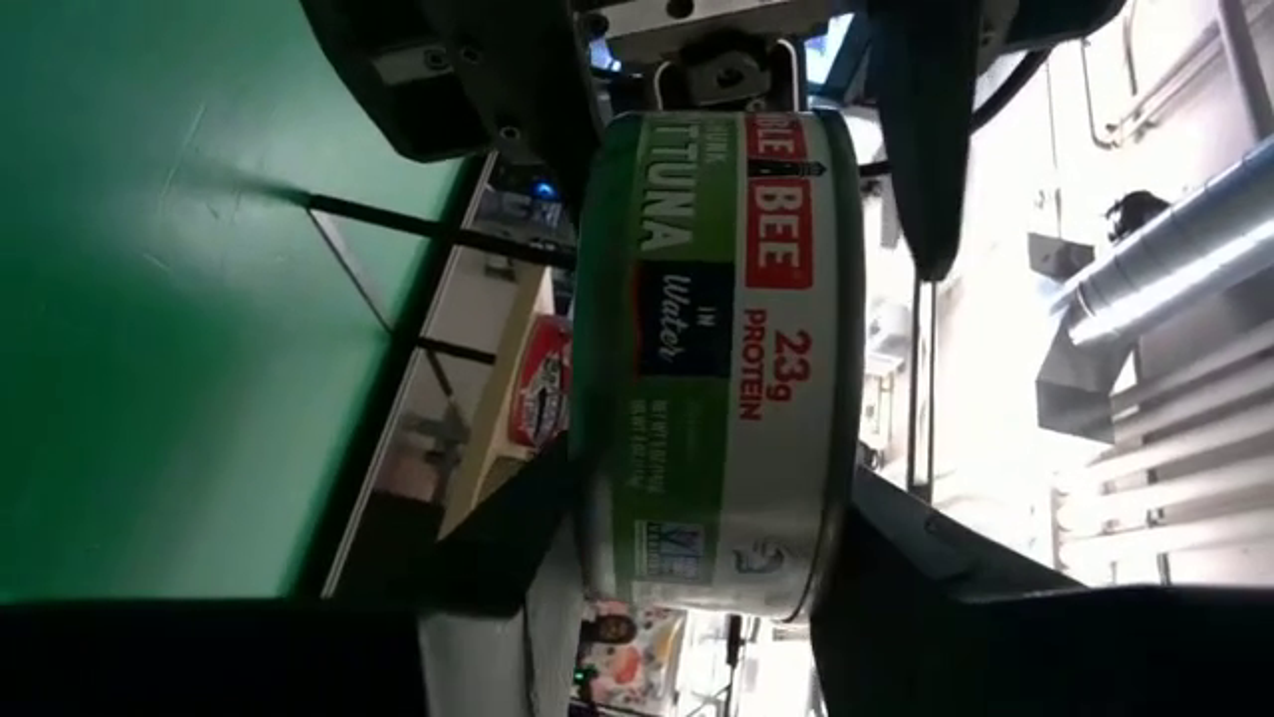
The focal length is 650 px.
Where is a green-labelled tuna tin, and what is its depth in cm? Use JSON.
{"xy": [719, 289], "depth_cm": 7.9}
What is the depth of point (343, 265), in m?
0.44
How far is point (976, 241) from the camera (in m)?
3.41
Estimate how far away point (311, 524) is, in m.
0.48
